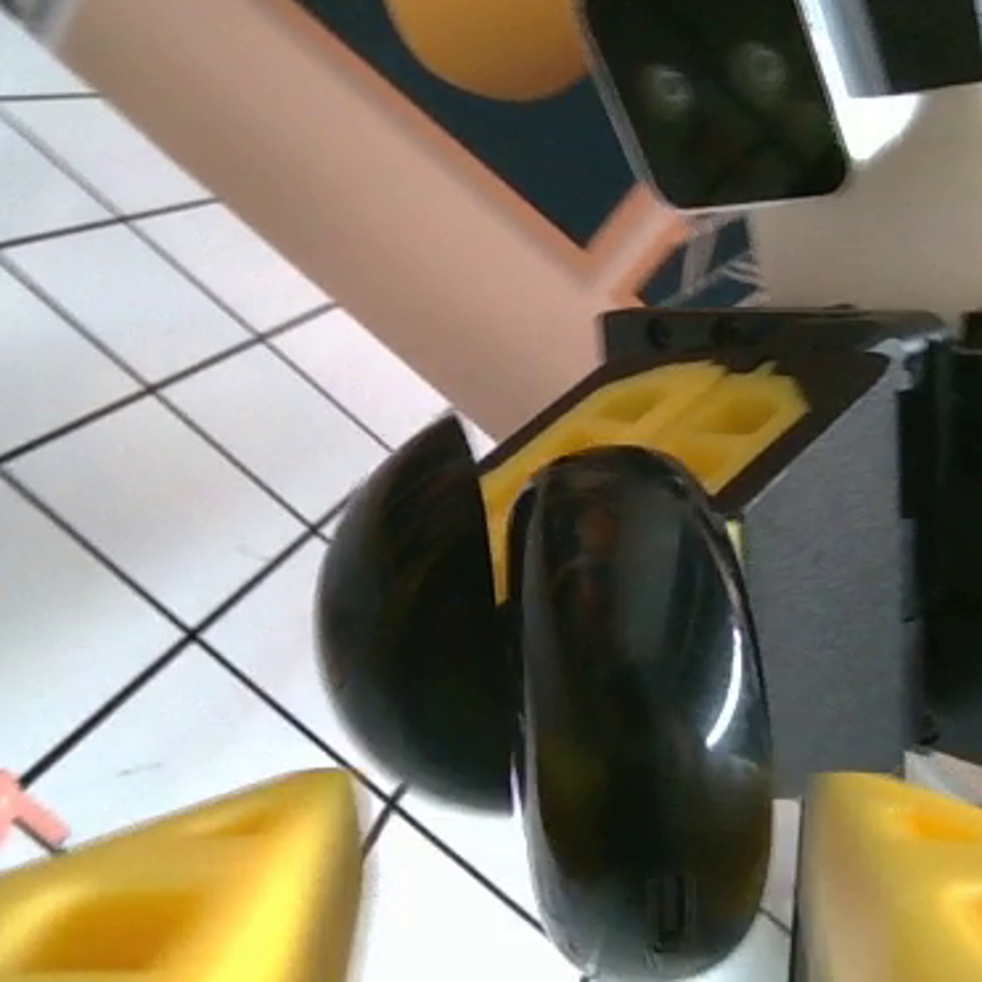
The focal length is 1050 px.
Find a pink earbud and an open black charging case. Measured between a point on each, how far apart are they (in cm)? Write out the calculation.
Pink earbud: at (6, 805), depth ≈ 29.8 cm
Open black charging case: at (620, 700), depth ≈ 7.6 cm
Gap across the image ≈ 18.7 cm
Depth gap = 29.8 - 7.6 = 22.2 cm
Total distance = √(gap across the image² + depth gap²) = √(18.7² + 22.2²) = 29.0 cm
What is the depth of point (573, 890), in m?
0.078
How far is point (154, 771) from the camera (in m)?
0.347
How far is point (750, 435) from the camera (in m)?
0.134
